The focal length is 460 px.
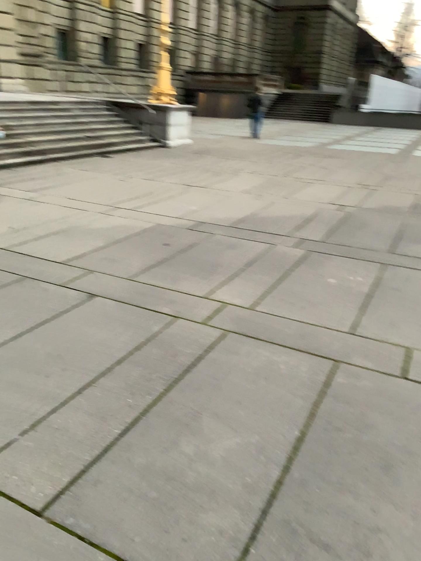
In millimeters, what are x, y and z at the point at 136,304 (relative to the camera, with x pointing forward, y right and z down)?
(3459, -548, 225)

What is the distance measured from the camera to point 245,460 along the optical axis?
6.67 feet

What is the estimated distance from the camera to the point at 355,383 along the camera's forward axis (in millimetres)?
2619

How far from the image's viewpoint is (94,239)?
4.86 metres

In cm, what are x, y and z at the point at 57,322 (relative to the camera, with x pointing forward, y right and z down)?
(315, -103, 32)

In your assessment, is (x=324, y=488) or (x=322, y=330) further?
(x=322, y=330)

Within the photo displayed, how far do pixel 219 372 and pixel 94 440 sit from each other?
0.83m

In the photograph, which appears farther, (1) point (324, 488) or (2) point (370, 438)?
(2) point (370, 438)

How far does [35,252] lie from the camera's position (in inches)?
174

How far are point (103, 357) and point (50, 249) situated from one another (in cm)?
208

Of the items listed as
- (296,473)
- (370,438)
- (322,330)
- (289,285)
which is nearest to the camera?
(296,473)

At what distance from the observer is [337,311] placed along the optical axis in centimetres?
350

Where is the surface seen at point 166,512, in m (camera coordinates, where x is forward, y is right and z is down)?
(1.76, -0.16, 0.90)

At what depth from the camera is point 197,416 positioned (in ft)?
7.52

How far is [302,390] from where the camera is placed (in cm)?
254

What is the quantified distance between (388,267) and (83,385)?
316 centimetres

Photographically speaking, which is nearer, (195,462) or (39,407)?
(195,462)

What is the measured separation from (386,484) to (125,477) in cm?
108

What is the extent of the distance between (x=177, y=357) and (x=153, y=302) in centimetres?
79

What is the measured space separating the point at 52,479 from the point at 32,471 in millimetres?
104

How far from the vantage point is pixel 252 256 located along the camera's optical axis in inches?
179

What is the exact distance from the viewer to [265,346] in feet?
9.75

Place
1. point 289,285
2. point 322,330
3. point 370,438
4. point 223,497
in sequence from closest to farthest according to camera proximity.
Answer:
point 223,497 < point 370,438 < point 322,330 < point 289,285
